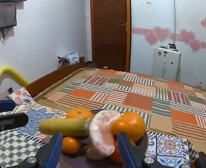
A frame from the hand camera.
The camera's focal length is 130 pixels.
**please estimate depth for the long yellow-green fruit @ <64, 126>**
About 8.6 inches

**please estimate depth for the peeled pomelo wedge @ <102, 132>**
About 8.0 inches

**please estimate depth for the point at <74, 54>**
About 79.6 inches

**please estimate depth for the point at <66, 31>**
About 82.0 inches

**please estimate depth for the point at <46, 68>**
About 68.9 inches

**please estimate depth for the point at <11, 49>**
About 45.1 inches

